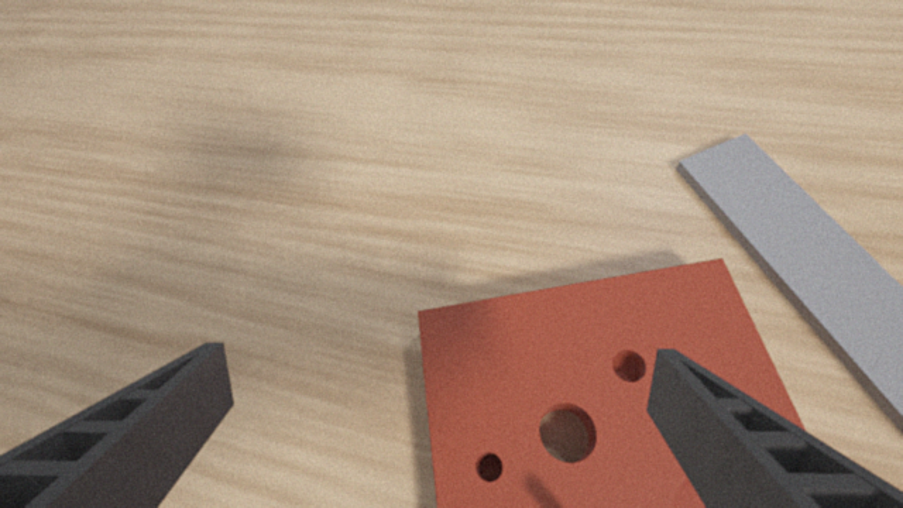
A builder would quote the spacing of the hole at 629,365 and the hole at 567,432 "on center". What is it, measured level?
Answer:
Around 2.9 cm.
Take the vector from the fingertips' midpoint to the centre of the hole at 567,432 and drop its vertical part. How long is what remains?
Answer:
Around 3.0 cm.
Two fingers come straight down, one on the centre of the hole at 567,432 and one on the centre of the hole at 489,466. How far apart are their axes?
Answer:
Around 2.6 cm.
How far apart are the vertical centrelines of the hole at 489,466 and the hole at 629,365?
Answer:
Around 5.4 cm.
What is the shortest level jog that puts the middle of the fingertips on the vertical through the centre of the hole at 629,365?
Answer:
Around 5.3 cm.
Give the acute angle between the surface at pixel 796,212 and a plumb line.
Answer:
Around 90 degrees.
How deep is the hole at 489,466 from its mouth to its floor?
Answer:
Around 1.2 cm.
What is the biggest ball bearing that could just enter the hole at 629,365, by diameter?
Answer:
Around 1.0 cm.
